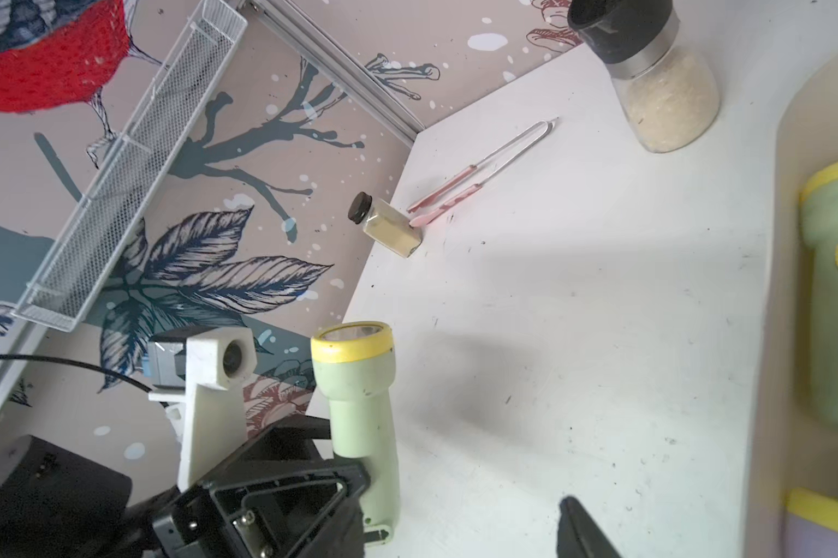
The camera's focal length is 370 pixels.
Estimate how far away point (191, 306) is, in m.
0.591
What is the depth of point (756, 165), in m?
0.256
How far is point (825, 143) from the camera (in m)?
0.192
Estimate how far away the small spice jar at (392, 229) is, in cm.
50.9
